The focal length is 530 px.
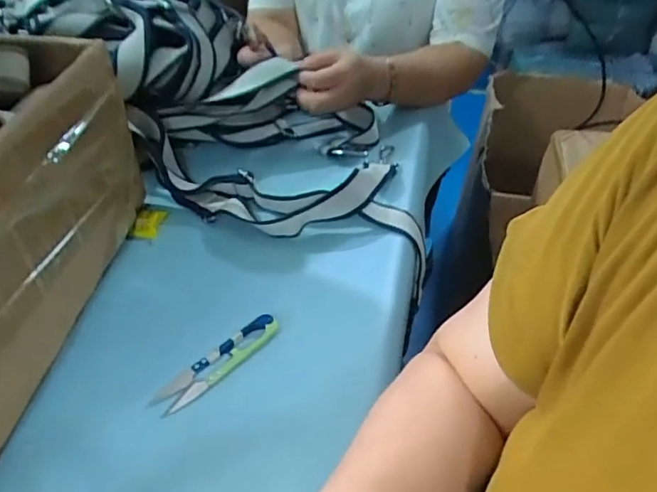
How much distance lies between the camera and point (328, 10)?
1419mm

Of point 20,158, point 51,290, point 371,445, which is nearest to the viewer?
point 371,445

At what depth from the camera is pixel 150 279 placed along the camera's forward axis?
0.52 meters

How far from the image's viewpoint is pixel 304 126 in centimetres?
72.2

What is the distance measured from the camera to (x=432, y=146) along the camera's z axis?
2.680ft

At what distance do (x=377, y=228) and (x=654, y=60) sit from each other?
2.45 metres

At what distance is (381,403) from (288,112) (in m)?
0.47

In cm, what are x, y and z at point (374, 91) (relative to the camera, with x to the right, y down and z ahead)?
(6.2, -21.2, 72.7)

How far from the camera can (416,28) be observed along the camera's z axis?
983mm

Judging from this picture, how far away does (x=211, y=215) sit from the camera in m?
0.56

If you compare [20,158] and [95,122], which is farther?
[95,122]

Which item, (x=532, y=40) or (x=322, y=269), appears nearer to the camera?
(x=322, y=269)

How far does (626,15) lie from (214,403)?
103.29 inches

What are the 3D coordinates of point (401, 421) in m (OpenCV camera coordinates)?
(0.041, 0.099, 0.300)

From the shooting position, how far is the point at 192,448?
15.33 inches

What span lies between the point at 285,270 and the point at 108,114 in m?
0.21

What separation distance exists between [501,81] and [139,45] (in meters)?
1.21

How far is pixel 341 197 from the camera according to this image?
559 mm

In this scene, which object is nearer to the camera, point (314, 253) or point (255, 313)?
point (255, 313)

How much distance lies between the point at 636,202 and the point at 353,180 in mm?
373

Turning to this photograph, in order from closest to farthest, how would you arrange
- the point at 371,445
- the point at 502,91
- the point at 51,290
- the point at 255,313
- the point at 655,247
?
1. the point at 655,247
2. the point at 371,445
3. the point at 51,290
4. the point at 255,313
5. the point at 502,91

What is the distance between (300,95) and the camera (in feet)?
2.02

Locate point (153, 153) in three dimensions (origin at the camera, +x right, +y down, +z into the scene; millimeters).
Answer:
(-188, -100, 570)
